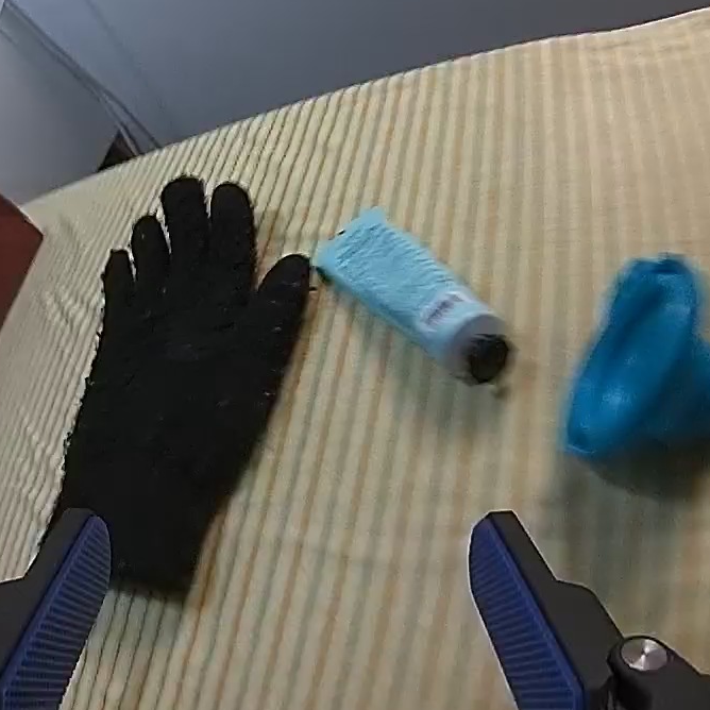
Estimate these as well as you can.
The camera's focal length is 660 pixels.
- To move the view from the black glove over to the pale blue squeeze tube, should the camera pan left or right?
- right
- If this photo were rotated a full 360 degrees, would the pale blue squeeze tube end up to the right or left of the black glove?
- right
